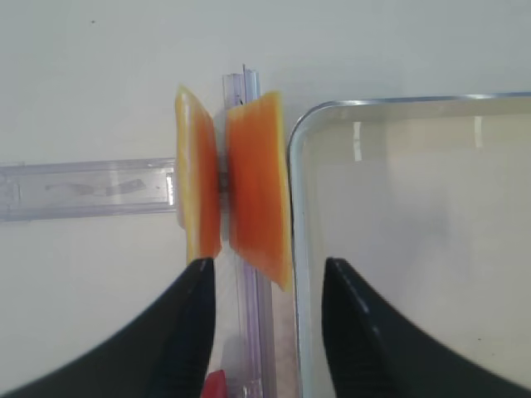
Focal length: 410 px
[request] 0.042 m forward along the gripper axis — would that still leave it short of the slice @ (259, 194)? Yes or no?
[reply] yes
